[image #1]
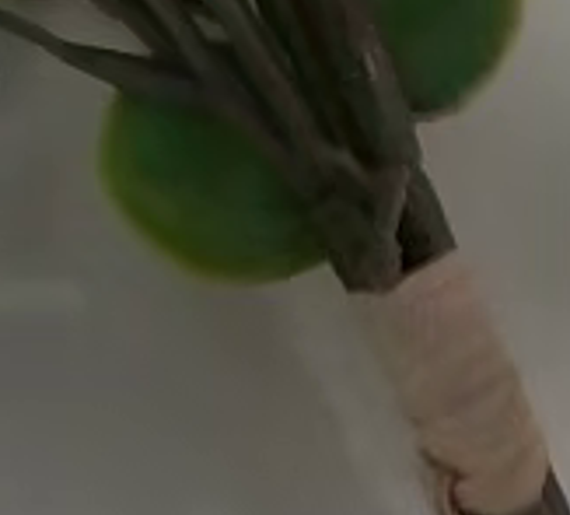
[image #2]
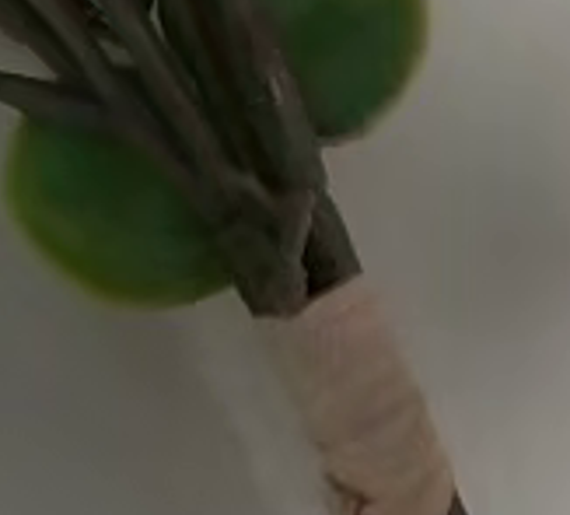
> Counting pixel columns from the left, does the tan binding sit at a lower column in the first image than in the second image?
no
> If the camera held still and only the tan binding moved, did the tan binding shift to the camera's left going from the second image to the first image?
no
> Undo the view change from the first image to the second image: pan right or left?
left
